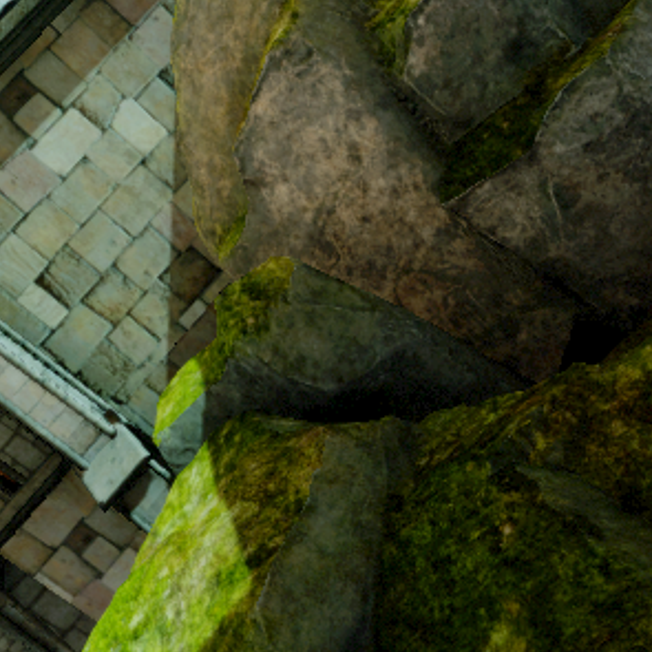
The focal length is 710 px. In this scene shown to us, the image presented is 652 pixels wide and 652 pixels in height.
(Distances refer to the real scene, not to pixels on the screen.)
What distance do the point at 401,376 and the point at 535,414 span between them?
190cm

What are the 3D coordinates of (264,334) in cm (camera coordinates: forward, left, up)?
(583, 51, -5)

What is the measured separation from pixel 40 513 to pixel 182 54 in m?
6.33

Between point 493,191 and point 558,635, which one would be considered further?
point 493,191

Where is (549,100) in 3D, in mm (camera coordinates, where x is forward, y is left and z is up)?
(5902, -1885, 1928)

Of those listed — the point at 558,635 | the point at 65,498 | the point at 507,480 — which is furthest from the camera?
the point at 65,498

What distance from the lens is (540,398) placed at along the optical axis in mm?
4239

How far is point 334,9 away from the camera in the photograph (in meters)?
6.81

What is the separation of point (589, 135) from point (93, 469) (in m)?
6.85

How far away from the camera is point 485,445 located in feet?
13.9

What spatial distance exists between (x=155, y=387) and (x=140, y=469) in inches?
54.9

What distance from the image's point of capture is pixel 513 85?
630 centimetres

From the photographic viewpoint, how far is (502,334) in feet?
23.3

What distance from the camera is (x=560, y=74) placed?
19.9 ft

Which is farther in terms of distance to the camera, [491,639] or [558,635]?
[491,639]

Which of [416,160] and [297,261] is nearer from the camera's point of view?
[297,261]

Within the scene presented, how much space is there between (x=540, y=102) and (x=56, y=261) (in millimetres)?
6393

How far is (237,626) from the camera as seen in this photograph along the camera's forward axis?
3.80 m

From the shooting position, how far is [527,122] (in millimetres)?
6048

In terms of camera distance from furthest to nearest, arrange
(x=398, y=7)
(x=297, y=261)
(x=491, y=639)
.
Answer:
(x=398, y=7), (x=297, y=261), (x=491, y=639)

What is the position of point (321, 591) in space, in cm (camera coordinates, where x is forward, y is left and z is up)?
(398, 3, -141)

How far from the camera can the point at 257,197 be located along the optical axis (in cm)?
714

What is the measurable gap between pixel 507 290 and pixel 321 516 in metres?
3.56
